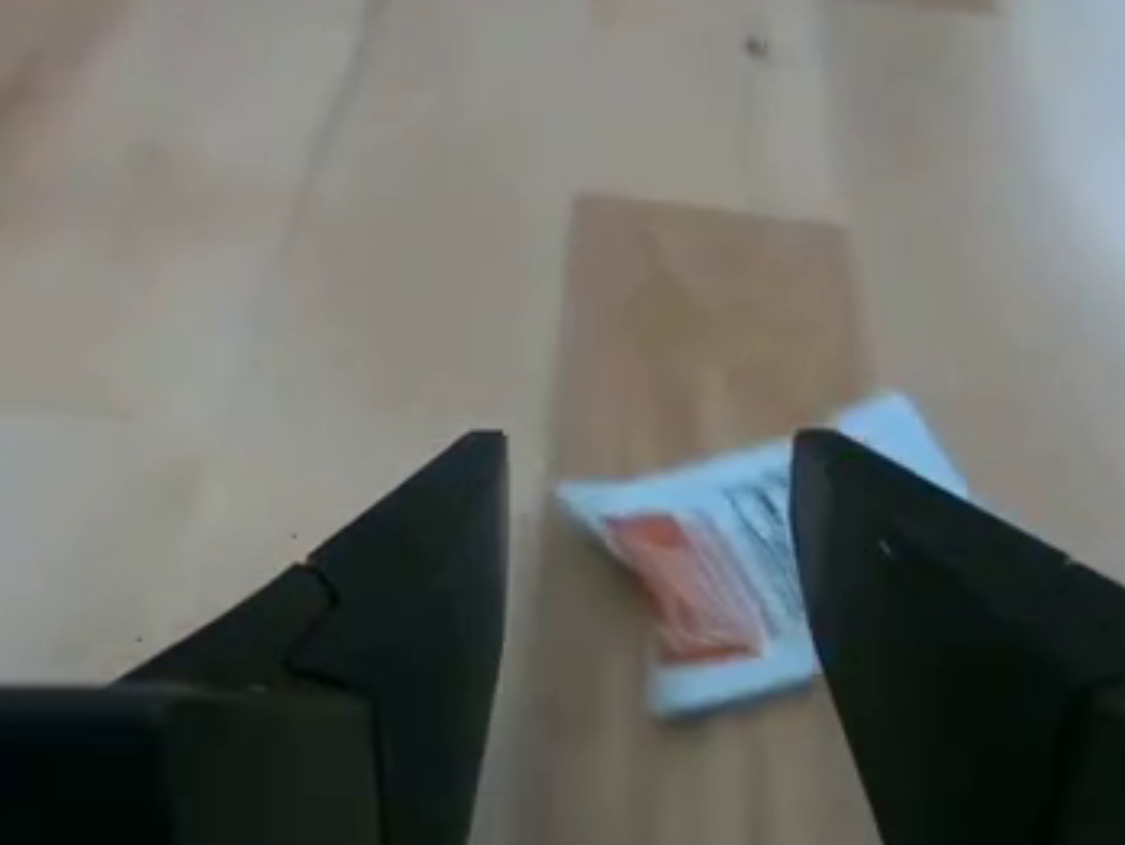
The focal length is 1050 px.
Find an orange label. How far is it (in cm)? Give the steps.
Position in the image: (672, 549)
Endpoints: (658, 515), (724, 658)
Size in the image = √((724 − 658)² + (658 − 515)²) = 157 px
True size ≈ 2.0 cm
Distance = focal length × true size ÷ size in the image = 1050 × 2.0 ÷ 157 = 13.4 cm
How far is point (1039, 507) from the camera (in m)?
0.14
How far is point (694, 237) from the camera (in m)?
0.17
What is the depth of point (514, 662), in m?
0.12
